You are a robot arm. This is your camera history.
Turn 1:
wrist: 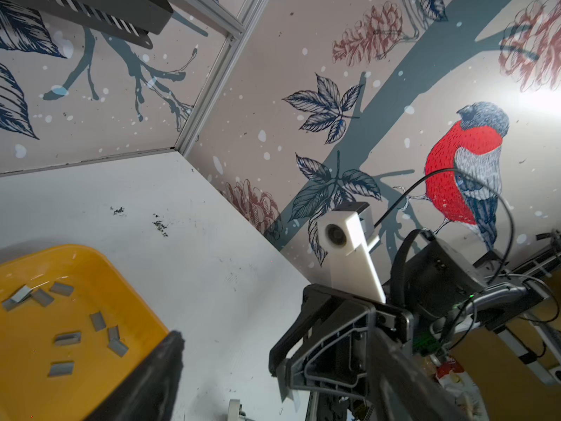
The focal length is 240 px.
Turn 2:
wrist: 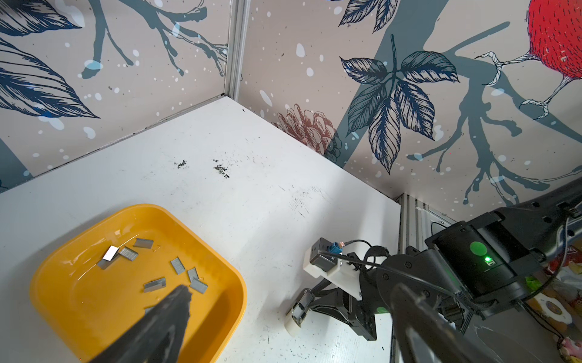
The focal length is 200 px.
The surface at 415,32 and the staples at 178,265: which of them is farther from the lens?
Farther: the surface at 415,32

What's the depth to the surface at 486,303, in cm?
The depth is 22.8 cm.

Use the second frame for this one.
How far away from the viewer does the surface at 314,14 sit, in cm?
About 53.9 cm from the camera.

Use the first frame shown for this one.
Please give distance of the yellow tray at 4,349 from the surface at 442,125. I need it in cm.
Best guess: 88.0 cm.

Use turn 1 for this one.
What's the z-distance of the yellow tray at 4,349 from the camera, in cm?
About 28.3 cm.

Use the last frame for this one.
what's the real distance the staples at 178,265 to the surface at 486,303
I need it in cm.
Just about 42.8 cm.

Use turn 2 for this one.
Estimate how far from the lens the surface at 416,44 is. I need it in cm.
That's 47.7 cm.

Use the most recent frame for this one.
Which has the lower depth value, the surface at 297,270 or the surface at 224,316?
the surface at 224,316

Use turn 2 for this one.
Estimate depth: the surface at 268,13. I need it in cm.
59.6 cm or so.

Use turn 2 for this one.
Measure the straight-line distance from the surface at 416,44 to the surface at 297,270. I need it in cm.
54.7 cm

